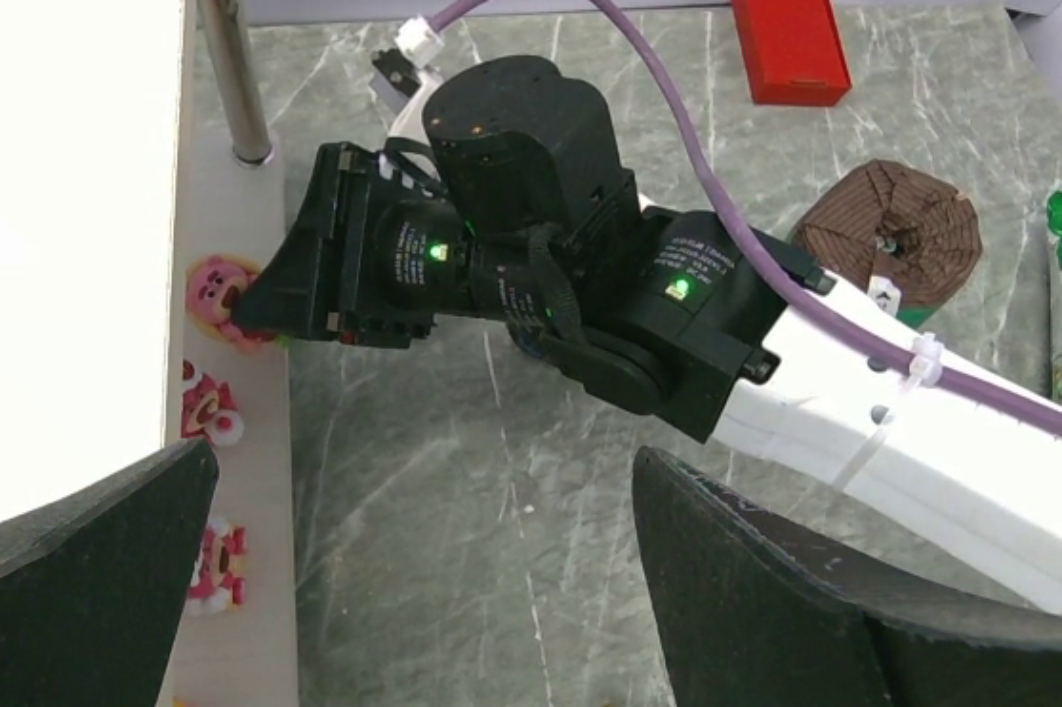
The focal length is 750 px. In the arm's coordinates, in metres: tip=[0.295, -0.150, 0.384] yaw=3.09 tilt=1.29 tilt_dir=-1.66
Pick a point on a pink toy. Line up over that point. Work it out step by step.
Pink toy: pixel (220, 279)
Spot straight below the gripper: (366, 616)
Error right in the picture ≈ -0.102 m
Error up in the picture ≈ 0.185 m
Picture right, in the arm's axes = (cos(yaw), sin(yaw)) = (cos(3.09), sin(3.09)) = (-0.999, 0.052)
Picture up, in the arm's axes = (-sin(yaw), cos(yaw)) = (-0.052, -0.999)
Move = error right × picture right + error up × picture up = -0.102 × (-0.999, 0.052) + 0.185 × (-0.052, -0.999) = (0.092, -0.190) m
New position = tip + move = (0.295, -0.150) + (0.092, -0.190) = (0.387, -0.340) m
Length of the move = √(0.092² + (-0.190)²) = 0.211 m
Lined up before moving (within 0.02 m)? 0.211 ≥ 0.02, so no
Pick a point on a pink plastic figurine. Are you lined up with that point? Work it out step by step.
Pink plastic figurine: pixel (216, 585)
Spot straight below the gripper: (366, 616)
Error right in the picture ≈ -0.082 m
Error up in the picture ≈ 0.006 m
Picture right, in the arm's axes = (cos(yaw), sin(yaw)) = (cos(3.09), sin(3.09)) = (-0.999, 0.052)
Picture up, in the arm's axes = (-sin(yaw), cos(yaw)) = (-0.052, -0.999)
Move = error right × picture right + error up × picture up = -0.082 × (-0.999, 0.052) + 0.006 × (-0.052, -0.999) = (0.082, -0.010) m
New position = tip + move = (0.295, -0.150) + (0.082, -0.010) = (0.377, -0.160) m
Length of the move = √(0.082² + (-0.010)²) = 0.083 m
Lined up (within 0.02 m)? 0.083 ≥ 0.02, so no
